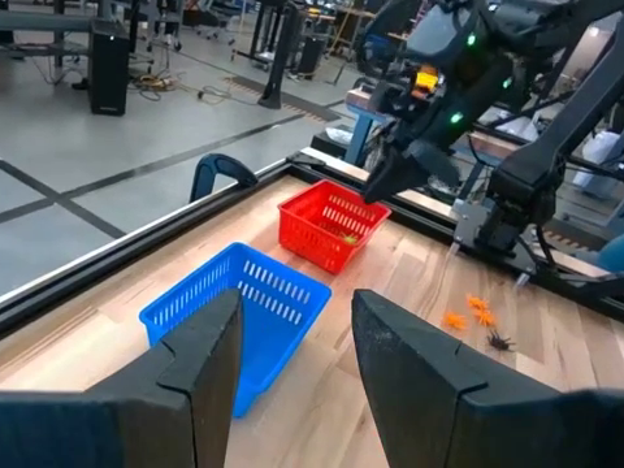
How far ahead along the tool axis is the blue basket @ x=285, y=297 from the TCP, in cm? 28.6
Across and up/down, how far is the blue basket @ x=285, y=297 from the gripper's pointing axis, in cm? 1.1 to the right and 14.8 down
